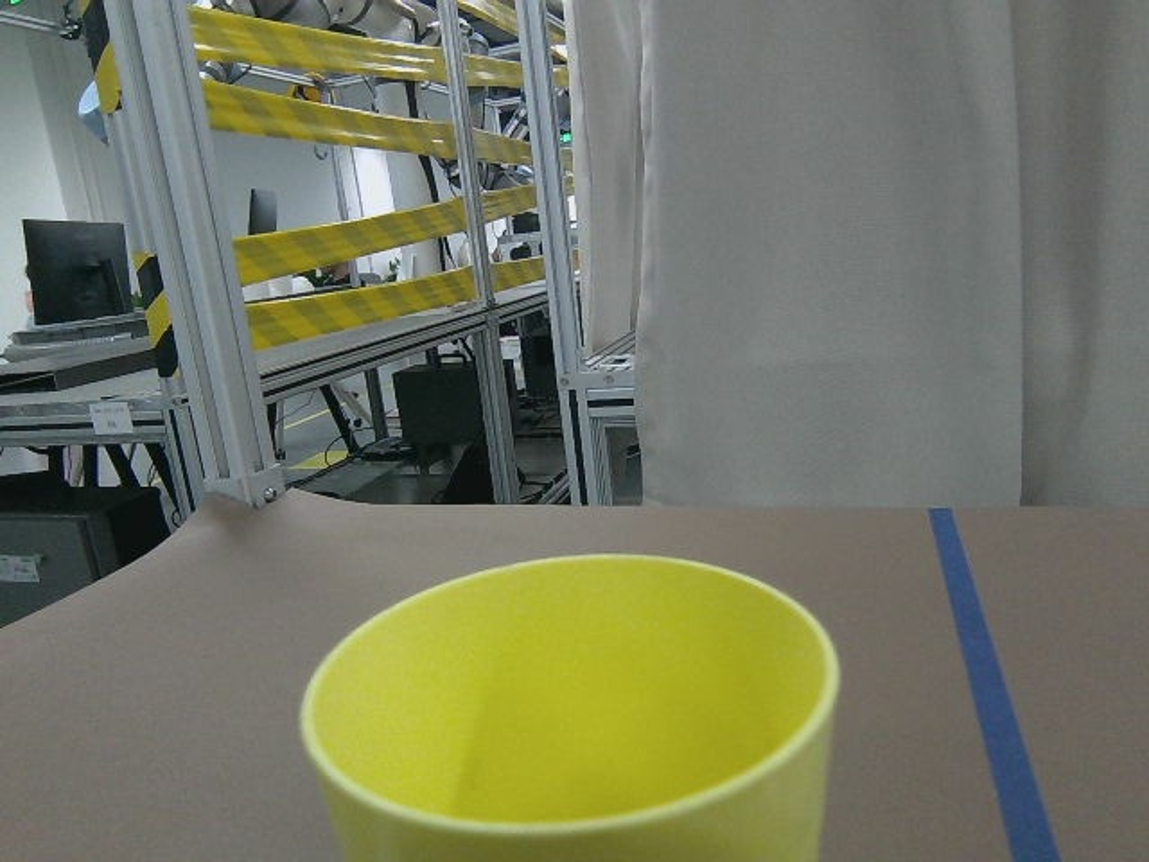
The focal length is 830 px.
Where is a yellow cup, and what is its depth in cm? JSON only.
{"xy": [568, 708], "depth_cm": 16.4}
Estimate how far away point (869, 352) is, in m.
0.951
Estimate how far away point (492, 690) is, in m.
0.159
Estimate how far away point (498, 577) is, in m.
0.157
